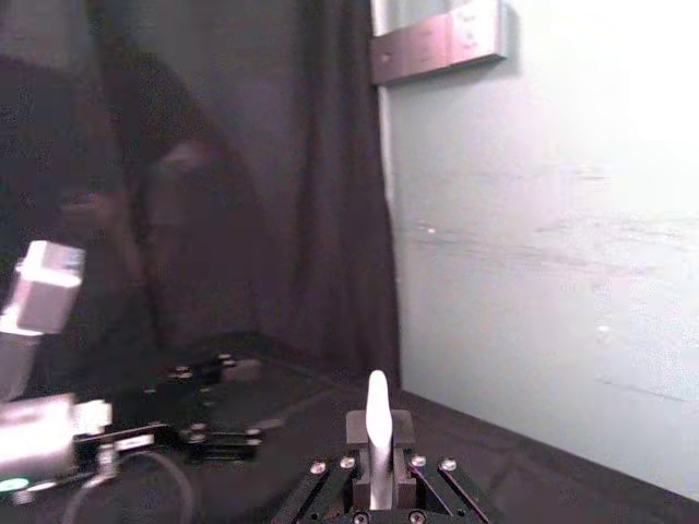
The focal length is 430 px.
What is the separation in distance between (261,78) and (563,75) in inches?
20.16

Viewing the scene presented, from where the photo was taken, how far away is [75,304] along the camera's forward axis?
69.6 centimetres

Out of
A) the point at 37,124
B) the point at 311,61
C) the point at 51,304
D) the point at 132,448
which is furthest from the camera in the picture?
the point at 311,61

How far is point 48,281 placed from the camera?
240 mm

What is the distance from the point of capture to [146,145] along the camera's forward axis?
28.05 inches

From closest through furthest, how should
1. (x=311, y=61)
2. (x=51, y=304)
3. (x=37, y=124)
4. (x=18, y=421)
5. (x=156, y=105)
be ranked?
(x=51, y=304) < (x=18, y=421) < (x=37, y=124) < (x=156, y=105) < (x=311, y=61)

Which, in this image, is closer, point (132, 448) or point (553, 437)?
point (132, 448)

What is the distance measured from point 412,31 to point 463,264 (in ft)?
1.454

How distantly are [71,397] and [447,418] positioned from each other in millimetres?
393

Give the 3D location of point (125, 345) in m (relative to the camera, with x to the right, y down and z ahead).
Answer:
(-0.394, 0.146, 0.753)

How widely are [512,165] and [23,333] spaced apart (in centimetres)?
70.9

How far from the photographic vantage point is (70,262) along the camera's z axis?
0.840 feet

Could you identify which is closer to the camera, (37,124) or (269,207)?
(37,124)

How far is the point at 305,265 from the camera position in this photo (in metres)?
0.904

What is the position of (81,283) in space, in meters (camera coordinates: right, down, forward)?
(-0.435, 0.034, 0.695)

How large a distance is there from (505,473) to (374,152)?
0.643m

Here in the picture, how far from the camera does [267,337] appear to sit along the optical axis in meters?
0.845

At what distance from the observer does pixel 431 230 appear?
874 millimetres

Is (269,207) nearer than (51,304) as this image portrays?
No

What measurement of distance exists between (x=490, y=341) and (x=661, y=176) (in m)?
0.392

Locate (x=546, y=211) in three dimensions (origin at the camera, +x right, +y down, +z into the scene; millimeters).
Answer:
(328, -85, 711)

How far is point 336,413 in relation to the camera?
546mm

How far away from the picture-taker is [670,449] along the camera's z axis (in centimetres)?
65.0
